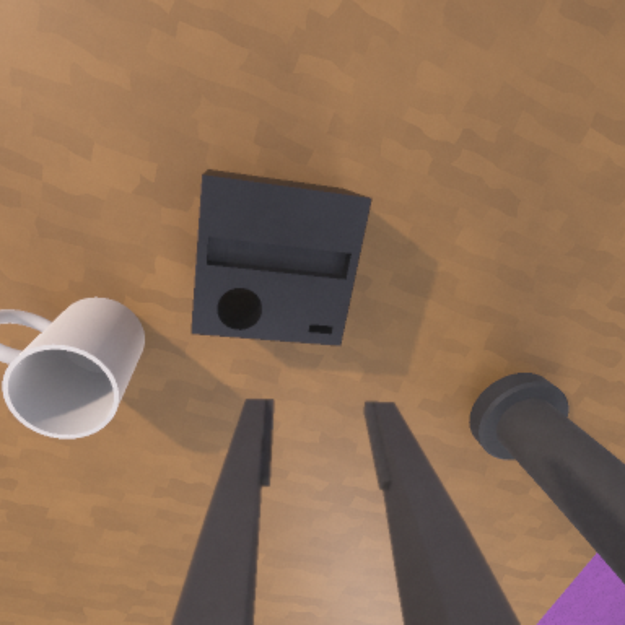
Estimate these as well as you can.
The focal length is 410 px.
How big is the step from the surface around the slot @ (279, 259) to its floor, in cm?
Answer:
1 centimeter
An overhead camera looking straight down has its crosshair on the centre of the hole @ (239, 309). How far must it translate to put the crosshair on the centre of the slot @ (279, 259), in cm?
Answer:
4 centimeters
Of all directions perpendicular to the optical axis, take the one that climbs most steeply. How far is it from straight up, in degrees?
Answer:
66 degrees
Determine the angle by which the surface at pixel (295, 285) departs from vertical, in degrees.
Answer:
90 degrees
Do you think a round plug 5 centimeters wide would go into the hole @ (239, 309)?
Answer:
Nope
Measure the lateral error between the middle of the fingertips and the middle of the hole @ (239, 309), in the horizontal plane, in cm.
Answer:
3 centimeters
